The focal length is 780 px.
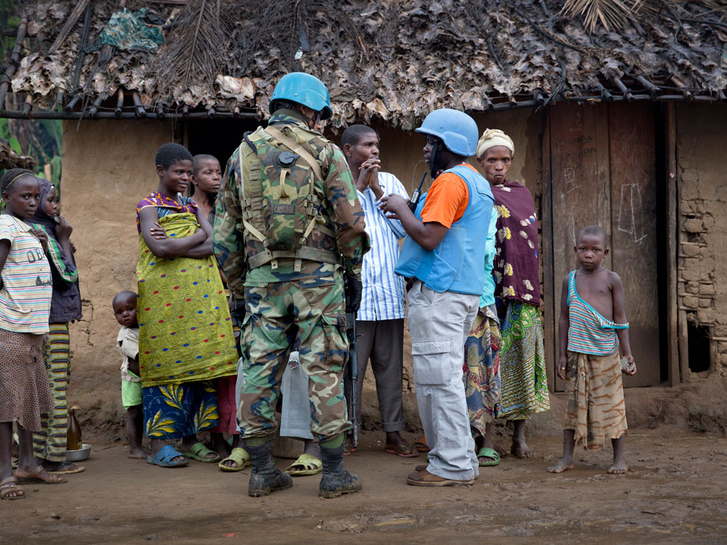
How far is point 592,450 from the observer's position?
4.77 m

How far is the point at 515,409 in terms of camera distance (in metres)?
4.83

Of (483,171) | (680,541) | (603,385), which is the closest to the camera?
(680,541)

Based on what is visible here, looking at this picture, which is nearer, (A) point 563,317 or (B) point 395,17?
(A) point 563,317

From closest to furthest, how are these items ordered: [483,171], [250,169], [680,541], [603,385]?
[680,541]
[250,169]
[603,385]
[483,171]

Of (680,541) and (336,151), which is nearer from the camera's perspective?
(680,541)

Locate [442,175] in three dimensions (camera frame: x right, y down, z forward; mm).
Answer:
(408, -499, 4021)

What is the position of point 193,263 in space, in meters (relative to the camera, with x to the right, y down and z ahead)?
(-1.02, -0.05, 4.63)

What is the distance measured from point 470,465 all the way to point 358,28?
3668 mm

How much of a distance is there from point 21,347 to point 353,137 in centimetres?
224

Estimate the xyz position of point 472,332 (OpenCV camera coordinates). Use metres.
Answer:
(0.64, 0.35, 4.57)

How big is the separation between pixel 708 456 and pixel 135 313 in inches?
148

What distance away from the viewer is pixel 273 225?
3718mm

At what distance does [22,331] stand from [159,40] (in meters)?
2.90

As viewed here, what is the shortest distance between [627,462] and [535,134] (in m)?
2.68

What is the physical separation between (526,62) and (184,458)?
3.71 meters

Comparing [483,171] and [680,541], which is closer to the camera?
[680,541]

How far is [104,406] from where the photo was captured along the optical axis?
18.1 feet

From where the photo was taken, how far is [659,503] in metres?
3.65

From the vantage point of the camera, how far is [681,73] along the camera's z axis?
5.81m

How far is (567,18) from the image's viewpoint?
20.8ft

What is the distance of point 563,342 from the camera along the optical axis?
15.2 ft

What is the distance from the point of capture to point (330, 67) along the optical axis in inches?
230
